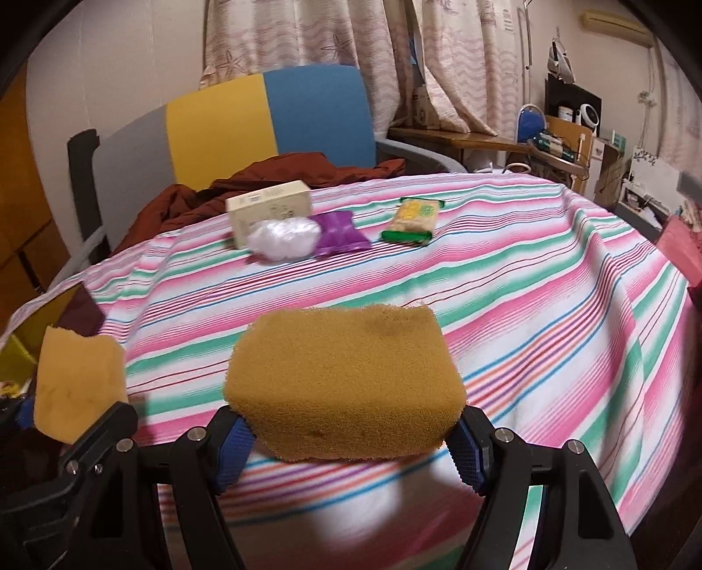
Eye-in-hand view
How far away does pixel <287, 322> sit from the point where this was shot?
10.1 cm.
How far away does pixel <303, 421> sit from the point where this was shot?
8.1 cm.
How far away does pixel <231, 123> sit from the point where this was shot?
69.8 cm.
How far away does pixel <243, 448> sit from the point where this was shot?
8.4 cm.
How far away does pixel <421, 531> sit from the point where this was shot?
8.5 cm.
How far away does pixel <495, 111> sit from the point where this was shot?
103.5 cm.
